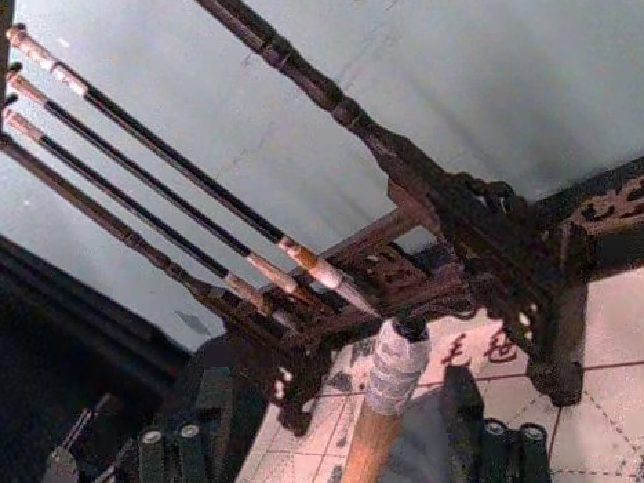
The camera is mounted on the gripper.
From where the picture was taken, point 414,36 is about 326 mm away.
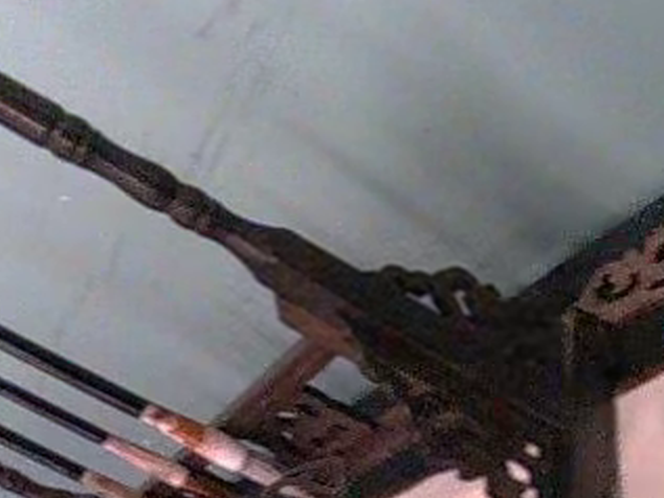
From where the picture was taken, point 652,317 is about 304 mm away.
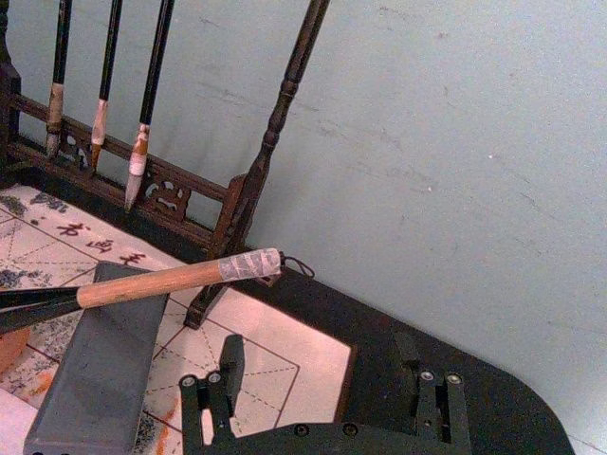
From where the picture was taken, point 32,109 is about 325 mm away.
